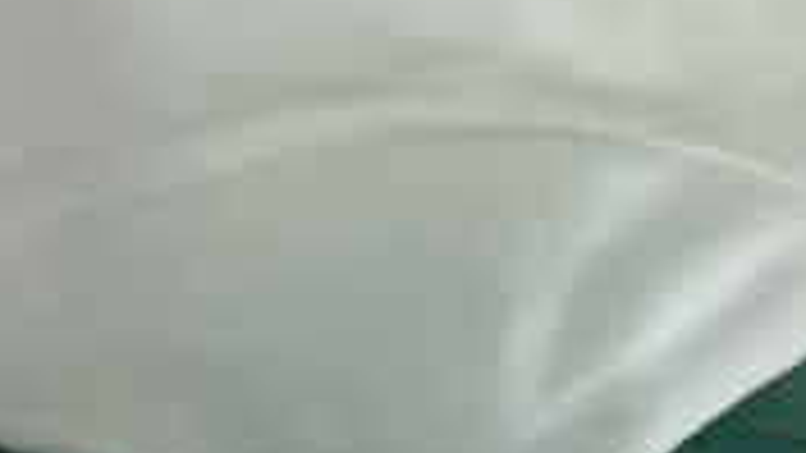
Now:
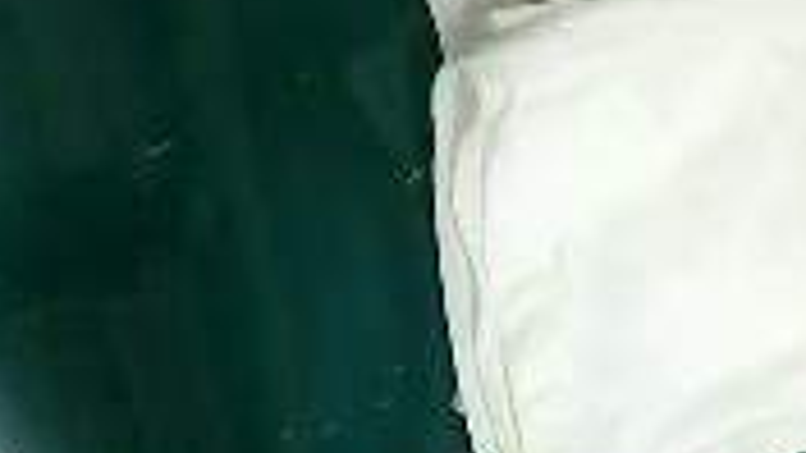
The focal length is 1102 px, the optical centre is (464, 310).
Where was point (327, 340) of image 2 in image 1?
out of view
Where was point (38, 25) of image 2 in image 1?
out of view
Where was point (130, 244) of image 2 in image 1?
out of view
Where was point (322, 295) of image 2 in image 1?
out of view
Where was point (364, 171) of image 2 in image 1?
out of view
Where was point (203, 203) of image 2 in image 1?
out of view
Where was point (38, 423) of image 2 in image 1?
out of view
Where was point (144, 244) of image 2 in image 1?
out of view
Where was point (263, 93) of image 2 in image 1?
out of view
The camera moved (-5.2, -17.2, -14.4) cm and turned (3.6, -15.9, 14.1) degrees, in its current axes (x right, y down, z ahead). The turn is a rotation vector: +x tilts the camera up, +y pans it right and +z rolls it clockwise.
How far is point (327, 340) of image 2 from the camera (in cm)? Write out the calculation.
Same point in image 1: out of view, so can't triangulate
Depth by eye ≈ 34.7 cm
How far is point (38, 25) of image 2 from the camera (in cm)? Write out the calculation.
Same point in image 1: out of view, so can't triangulate
Depth by eye ≈ 29.4 cm
